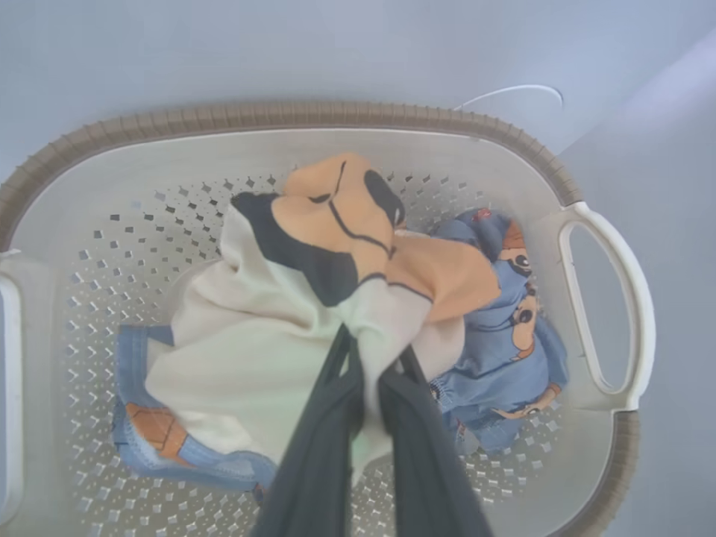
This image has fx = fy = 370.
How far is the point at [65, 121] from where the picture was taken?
around 7.2 in
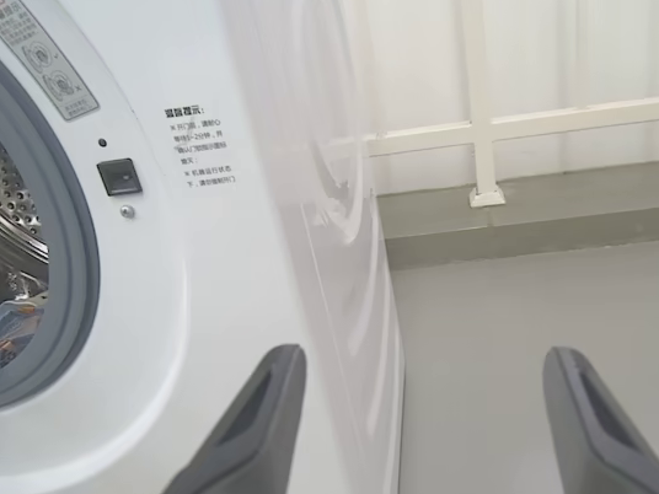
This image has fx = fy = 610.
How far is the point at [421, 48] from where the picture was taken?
around 49.9 in
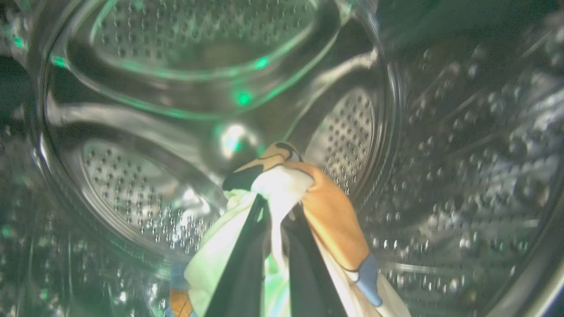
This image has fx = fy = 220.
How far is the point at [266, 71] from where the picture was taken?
around 10.8 in
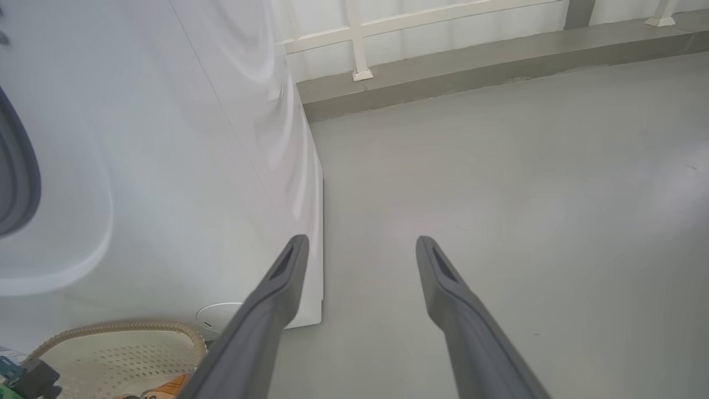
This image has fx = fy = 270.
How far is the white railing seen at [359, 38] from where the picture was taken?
around 37.2 in
